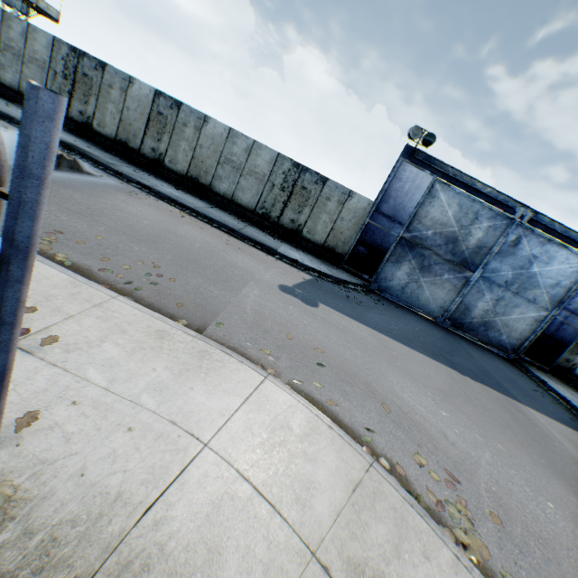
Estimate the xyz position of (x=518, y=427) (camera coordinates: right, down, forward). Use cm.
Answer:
(550, 332, 692)

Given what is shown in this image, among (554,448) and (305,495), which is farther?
(554,448)

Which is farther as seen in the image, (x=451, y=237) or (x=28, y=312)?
(x=451, y=237)

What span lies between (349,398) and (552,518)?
3.38 m

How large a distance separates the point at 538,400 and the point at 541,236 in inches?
286

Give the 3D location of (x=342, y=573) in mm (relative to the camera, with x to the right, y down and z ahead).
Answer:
(402, 2123, 2160)

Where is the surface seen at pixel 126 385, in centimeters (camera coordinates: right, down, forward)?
(-154, 92, 275)

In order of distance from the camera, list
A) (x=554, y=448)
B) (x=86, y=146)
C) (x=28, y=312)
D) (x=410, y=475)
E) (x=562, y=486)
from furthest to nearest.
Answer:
(x=86, y=146)
(x=554, y=448)
(x=562, y=486)
(x=410, y=475)
(x=28, y=312)

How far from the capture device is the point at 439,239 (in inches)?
522

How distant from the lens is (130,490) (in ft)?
6.59

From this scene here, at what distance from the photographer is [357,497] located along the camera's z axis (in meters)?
2.82

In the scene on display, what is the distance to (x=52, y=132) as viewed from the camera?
64cm

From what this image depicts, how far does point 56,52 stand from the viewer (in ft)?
42.2

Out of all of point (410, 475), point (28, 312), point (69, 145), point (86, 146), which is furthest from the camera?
point (86, 146)

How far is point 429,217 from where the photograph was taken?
1306 cm

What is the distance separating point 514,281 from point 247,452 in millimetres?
15373

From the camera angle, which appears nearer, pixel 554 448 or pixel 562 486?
pixel 562 486

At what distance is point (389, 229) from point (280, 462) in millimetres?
12353

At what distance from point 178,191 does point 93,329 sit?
35.8ft

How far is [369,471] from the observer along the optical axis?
125 inches

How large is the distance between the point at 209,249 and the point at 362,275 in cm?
824

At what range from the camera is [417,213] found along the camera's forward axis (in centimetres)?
1309

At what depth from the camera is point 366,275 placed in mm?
14000
